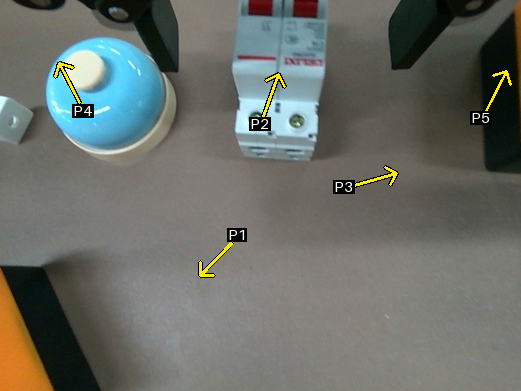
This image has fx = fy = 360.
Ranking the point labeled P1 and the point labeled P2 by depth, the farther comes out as the point labeled P1.
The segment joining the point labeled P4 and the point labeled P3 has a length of 18 centimetres.
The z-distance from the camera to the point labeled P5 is 18 centimetres.
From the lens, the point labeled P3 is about 19 centimetres away.
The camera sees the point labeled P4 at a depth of 17 centimetres.
